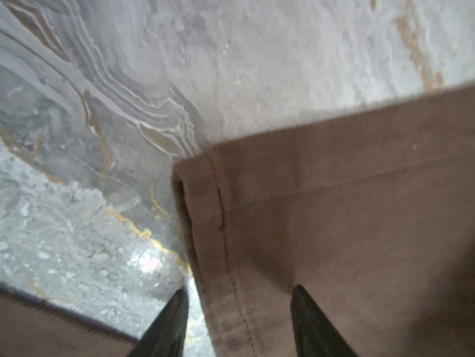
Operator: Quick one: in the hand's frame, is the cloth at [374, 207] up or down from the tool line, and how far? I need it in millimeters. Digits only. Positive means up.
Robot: 36
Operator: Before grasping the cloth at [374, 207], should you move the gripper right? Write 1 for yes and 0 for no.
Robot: 1
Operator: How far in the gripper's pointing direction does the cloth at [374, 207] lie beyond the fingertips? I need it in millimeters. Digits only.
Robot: 18
